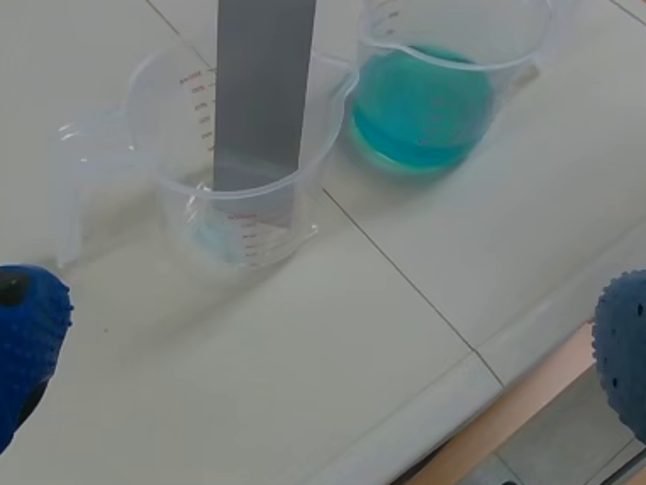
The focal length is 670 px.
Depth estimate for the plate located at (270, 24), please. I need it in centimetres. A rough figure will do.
It's roughly 28 cm from the lens.
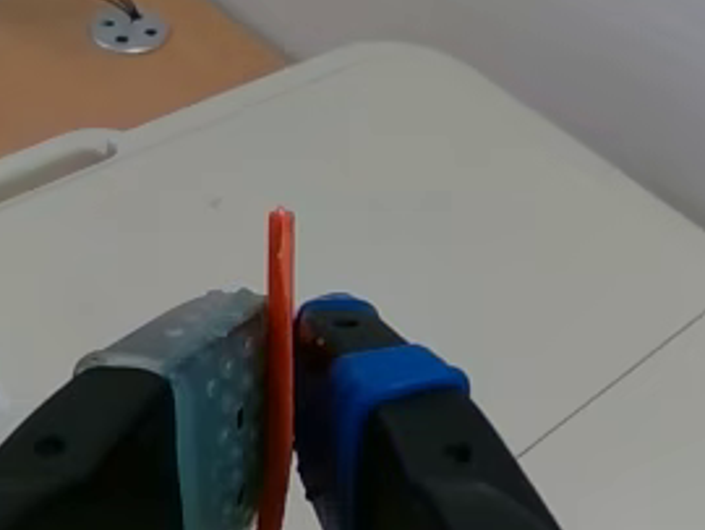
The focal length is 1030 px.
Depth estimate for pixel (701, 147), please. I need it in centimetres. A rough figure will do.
It's roughly 69 cm from the lens.
